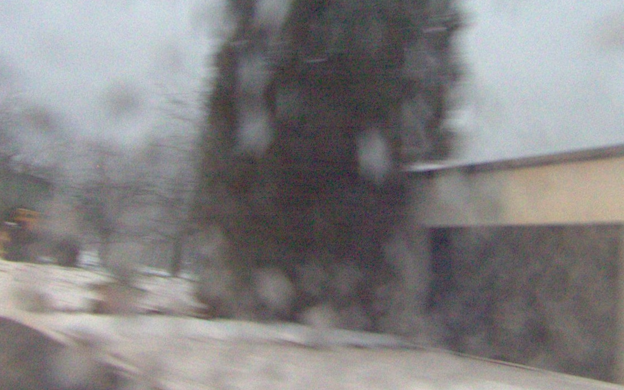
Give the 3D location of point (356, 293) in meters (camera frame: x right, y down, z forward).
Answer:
(0.76, 1.64, 9.28)

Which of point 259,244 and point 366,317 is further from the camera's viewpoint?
point 366,317

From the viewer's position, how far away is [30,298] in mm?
8553

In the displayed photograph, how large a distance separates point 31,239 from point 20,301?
6.89 metres

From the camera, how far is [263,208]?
8.58 meters

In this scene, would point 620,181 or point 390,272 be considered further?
point 390,272

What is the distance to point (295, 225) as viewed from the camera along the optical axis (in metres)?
8.63

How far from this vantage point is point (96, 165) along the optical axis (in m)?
18.8

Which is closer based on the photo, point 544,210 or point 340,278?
point 544,210

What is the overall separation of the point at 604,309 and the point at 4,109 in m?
22.0

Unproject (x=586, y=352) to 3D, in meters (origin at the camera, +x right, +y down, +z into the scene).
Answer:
(3.89, 2.14, 7.45)

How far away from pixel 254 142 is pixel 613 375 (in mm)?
5991

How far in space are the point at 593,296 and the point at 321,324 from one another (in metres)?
4.20

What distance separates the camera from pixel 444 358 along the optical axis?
818 cm

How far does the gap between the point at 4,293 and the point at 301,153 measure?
201 inches

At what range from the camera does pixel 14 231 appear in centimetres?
1360

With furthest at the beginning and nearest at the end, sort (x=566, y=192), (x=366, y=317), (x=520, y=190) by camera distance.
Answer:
(x=366, y=317), (x=520, y=190), (x=566, y=192)

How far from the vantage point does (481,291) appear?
9.07 metres

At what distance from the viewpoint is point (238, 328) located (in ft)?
26.3

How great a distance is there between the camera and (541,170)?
8351 millimetres

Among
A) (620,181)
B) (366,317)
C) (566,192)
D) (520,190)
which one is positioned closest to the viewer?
(620,181)

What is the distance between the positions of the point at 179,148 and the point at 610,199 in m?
11.7

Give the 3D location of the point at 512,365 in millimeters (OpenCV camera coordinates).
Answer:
(3096, 2521, 8117)
